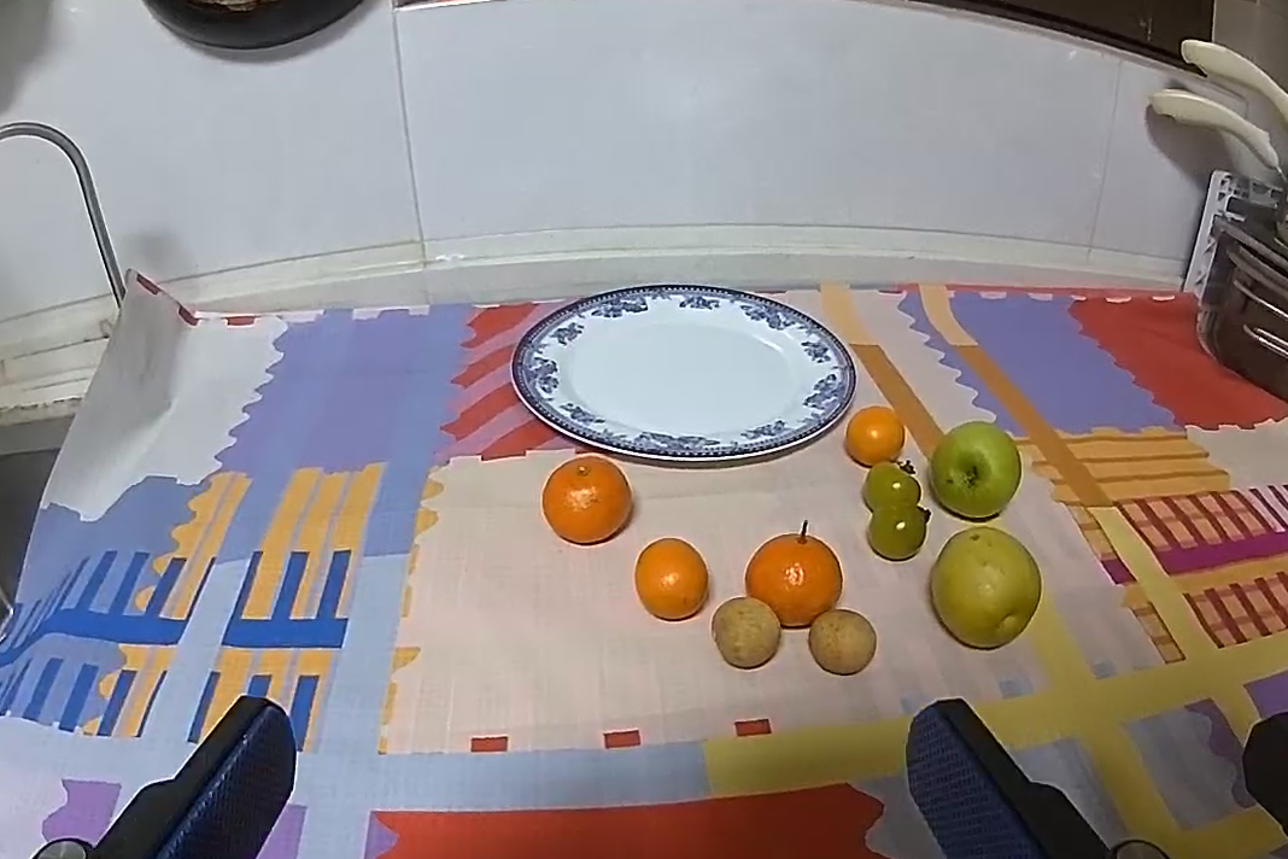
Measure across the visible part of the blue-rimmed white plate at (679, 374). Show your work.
True size ≈ 21.8 cm
Opposite edges: (514, 361), (854, 386)
Apparent size = √((854 - 514)² + (386 - 361)²) = 341 px
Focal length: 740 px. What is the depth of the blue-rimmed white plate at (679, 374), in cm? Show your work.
Depth = focal length · true size / apparent size = 740 · 21.8 / 341 = 47.3 cm
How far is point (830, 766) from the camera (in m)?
0.254
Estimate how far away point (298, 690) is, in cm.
29.1
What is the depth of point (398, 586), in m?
0.338
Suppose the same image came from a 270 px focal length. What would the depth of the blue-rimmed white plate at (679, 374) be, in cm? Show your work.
Depth = focal length · true size / apparent size = 270 · 21.8 / 341 = 17.3 cm
